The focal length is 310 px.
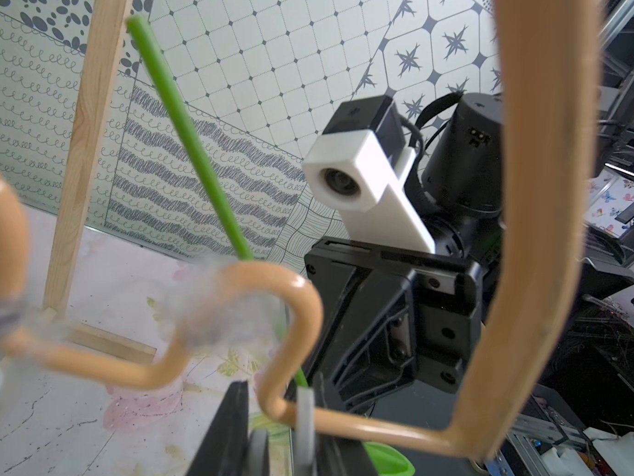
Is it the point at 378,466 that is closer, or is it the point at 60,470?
the point at 378,466

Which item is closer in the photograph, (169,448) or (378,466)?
(378,466)

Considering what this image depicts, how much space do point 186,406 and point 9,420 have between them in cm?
18.4

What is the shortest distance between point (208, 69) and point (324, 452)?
0.559 metres

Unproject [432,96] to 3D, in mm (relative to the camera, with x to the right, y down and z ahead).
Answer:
(208, -246, 592)

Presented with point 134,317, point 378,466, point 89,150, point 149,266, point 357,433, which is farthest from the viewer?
point 149,266

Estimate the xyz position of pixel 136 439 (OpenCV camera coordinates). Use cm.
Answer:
(-21.0, 21.7, 34.5)

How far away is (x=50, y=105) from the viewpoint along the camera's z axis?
0.484m

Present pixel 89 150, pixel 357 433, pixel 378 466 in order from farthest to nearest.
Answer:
pixel 89 150, pixel 378 466, pixel 357 433

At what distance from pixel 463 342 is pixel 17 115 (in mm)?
727

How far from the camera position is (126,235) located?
61.1cm

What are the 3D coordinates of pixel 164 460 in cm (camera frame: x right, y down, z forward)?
(-17.5, 23.7, 34.6)

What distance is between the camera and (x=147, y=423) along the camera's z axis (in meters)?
0.362

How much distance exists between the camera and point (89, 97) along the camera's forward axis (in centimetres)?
24.9

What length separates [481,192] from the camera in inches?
8.34

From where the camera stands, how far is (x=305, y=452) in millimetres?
72

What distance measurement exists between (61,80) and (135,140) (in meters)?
0.140

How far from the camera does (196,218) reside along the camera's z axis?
2.101 ft

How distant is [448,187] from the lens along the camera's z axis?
0.221 metres

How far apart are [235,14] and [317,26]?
5.18 inches

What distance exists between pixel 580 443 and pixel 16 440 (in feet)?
3.550

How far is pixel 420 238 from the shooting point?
179mm

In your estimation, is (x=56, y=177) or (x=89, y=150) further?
(x=56, y=177)
